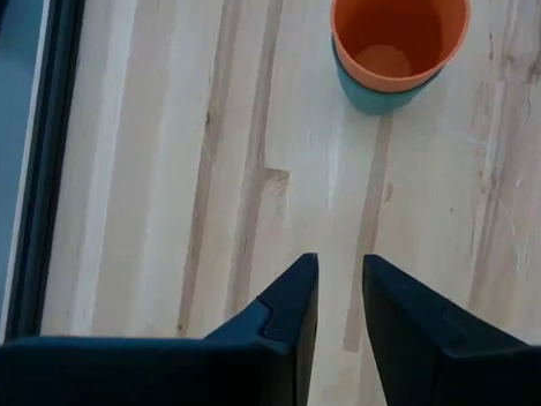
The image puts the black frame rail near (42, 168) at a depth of 385 millimeters.
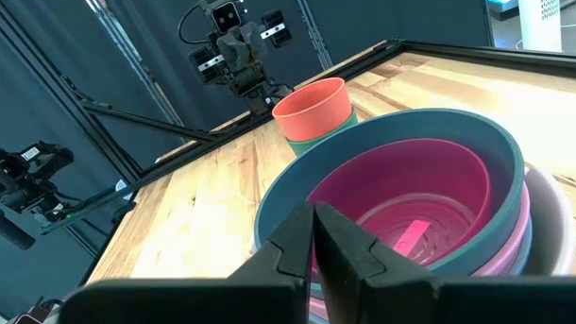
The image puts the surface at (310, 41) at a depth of 1389 millimeters.
